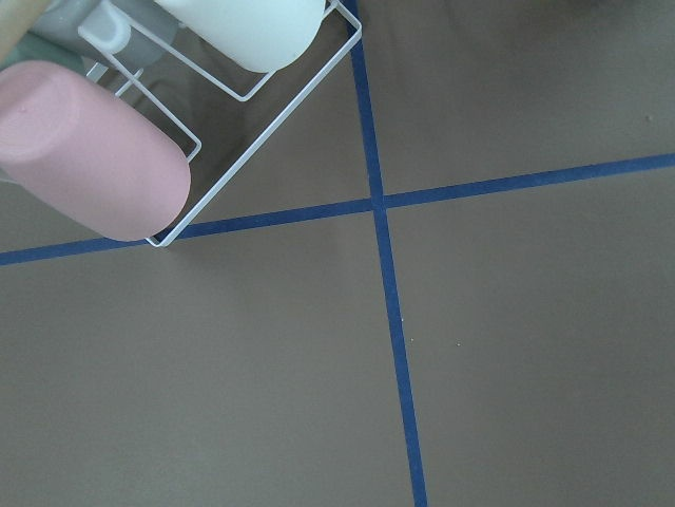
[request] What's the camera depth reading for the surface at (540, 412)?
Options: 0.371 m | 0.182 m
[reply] 0.371 m
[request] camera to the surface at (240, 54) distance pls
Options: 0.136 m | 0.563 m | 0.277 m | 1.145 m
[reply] 0.277 m
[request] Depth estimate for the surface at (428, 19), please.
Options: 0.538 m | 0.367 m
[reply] 0.367 m
